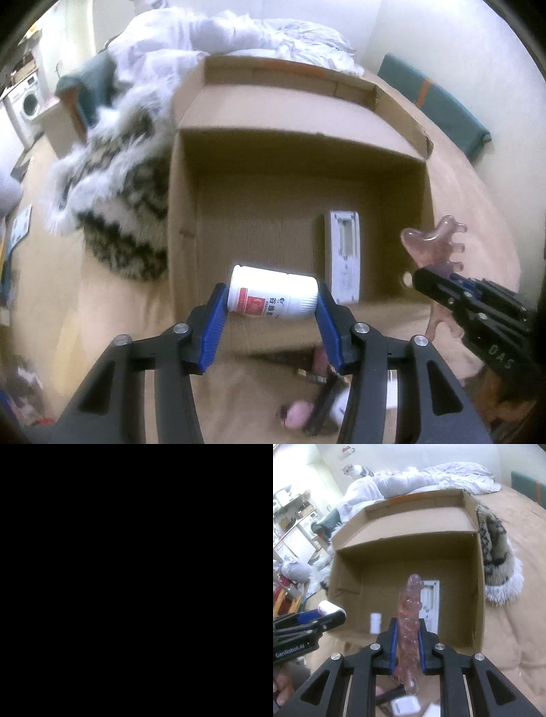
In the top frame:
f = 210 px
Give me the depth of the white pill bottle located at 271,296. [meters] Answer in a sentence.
The estimated depth of the white pill bottle located at 271,296 from the camera is 0.103 m.
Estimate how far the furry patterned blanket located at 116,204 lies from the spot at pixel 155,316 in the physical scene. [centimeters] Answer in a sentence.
distance from the spot at pixel 155,316 to the furry patterned blanket located at 116,204 is roughly 14.2 cm
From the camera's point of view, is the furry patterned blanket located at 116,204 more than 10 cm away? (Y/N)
Y
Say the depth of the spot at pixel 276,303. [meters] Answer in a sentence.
Looking through the camera, the spot at pixel 276,303 is about 0.103 m away.
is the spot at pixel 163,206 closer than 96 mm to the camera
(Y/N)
N
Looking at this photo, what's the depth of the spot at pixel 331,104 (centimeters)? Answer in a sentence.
Looking through the camera, the spot at pixel 331,104 is about 24.8 cm away.
